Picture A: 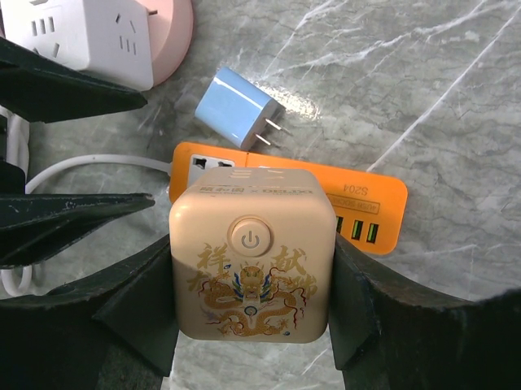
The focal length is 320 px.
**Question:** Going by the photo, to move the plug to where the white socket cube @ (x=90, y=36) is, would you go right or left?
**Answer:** left

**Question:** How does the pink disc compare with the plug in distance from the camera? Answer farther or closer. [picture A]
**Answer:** farther

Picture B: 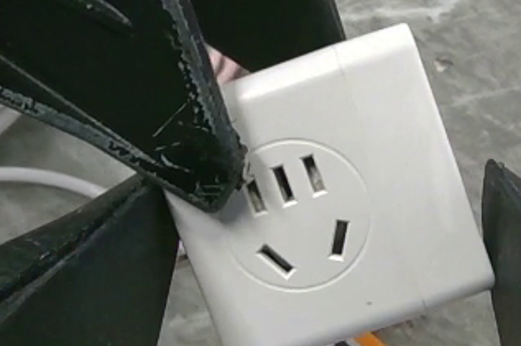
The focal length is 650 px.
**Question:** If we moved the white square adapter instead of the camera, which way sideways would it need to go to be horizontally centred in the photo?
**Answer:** left

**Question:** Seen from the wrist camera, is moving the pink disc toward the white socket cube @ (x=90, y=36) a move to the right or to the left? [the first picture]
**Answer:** left

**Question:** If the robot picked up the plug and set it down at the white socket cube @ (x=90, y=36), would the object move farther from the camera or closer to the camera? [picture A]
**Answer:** farther

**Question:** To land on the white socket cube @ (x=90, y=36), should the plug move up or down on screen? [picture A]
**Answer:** up

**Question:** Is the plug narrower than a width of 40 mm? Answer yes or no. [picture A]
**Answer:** no

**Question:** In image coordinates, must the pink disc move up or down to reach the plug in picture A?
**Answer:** down

